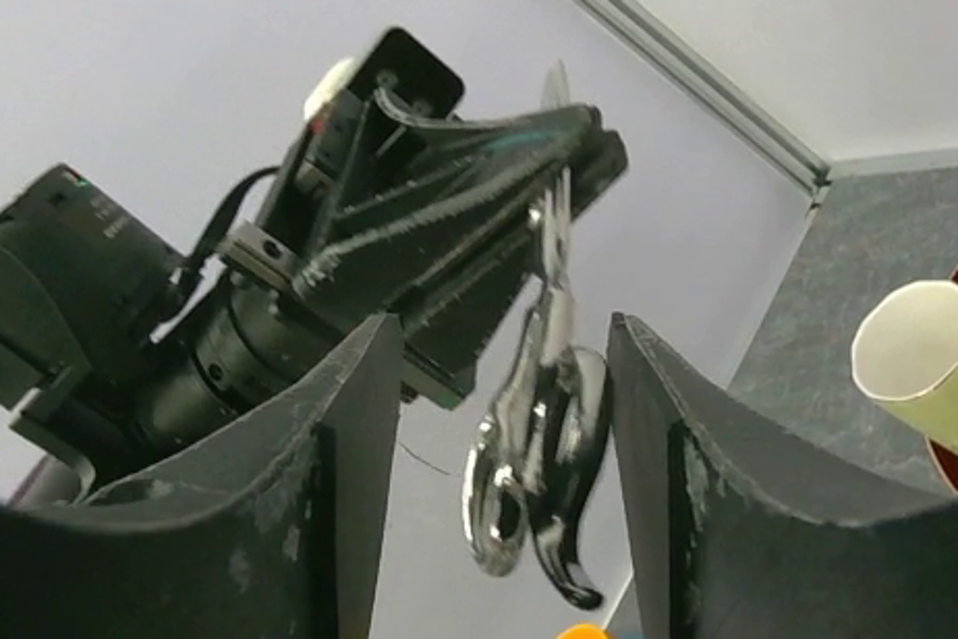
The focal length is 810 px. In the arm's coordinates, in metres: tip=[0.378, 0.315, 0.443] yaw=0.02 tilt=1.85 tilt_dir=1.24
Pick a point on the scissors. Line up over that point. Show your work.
Scissors: pixel (536, 455)
Going straight down, the gripper lands at: (531, 351)
Gap right in the picture ≈ -0.008 m
Gap up in the picture ≈ -0.016 m
Picture right, in the arm's axes = (cos(yaw), sin(yaw)) = (cos(0.02), sin(0.02)) = (1.000, 0.020)
Picture up, in the arm's axes = (-sin(yaw), cos(yaw)) = (-0.020, 1.000)
Move = gap right × picture right + gap up × picture up = -0.008 × (1.000, 0.020) + (-0.016) × (-0.020, 1.000) = (-0.008, -0.016) m
New position = tip + move = (0.378, 0.315) + (-0.008, -0.016) = (0.370, 0.299) m
Length of the move = √((-0.008)² + (-0.016)²) = 0.018 m
Lined up before moving (within 0.02 m)? 0.018 < 0.02, so yes
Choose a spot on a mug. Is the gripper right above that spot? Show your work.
Mug: pixel (938, 362)
Going straight down, the gripper lands at: (531, 351)
Gap right in the picture ≈ 0.017 m
Gap up in the picture ≈ 0.259 m
Picture right, in the arm's axes = (cos(yaw), sin(yaw)) = (cos(0.02), sin(0.02)) = (1.000, 0.020)
Picture up, in the arm's axes = (-sin(yaw), cos(yaw)) = (-0.020, 1.000)
Move = gap right × picture right + gap up × picture up = 0.017 × (1.000, 0.020) + 0.259 × (-0.020, 1.000) = (0.012, 0.259) m
New position = tip + move = (0.378, 0.315) + (0.012, 0.259) = (0.390, 0.574) m
Length of the move = √(0.012² + 0.259²) = 0.259 m
Lined up (within 0.02 m)? 0.259 ≥ 0.02, so no
